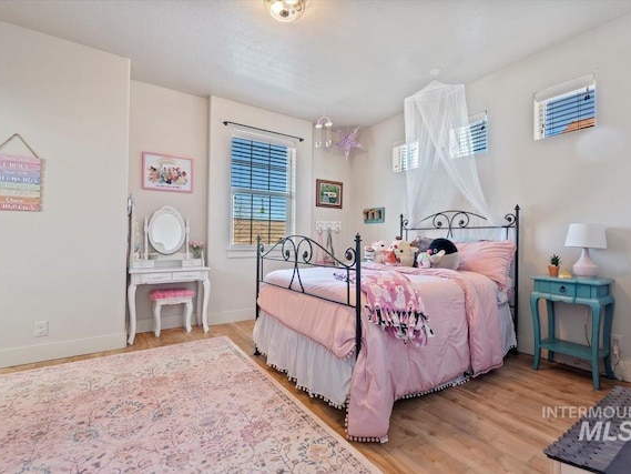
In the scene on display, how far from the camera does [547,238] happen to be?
2.87 meters

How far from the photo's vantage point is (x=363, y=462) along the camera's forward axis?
1514mm

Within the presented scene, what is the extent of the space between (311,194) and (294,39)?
92.7 inches

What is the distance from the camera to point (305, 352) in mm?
2265

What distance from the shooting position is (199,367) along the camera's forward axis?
2675 millimetres

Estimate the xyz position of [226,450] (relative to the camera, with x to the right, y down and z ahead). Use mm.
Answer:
(-460, 1108, 1639)

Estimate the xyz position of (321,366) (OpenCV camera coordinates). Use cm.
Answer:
(4, 86, 207)

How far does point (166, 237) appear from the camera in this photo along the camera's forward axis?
152 inches

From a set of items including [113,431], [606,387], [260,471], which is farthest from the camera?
[606,387]

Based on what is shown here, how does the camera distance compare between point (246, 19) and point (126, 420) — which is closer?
point (126, 420)

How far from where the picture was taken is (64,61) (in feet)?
9.83

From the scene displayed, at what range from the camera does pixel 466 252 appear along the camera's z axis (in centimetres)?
301

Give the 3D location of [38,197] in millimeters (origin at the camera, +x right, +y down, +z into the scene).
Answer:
(-2499, -361, 2888)

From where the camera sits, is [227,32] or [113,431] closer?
[113,431]

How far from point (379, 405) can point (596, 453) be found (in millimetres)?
996

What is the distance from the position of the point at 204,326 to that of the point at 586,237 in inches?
151

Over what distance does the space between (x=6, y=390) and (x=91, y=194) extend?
1714 millimetres

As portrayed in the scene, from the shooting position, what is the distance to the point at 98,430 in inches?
71.7

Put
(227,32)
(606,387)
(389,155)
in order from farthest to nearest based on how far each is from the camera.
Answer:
(389,155), (227,32), (606,387)

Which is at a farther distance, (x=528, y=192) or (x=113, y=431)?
(x=528, y=192)

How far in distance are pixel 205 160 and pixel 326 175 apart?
189 cm

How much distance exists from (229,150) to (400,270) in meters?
2.80

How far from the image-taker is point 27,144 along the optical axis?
285 cm
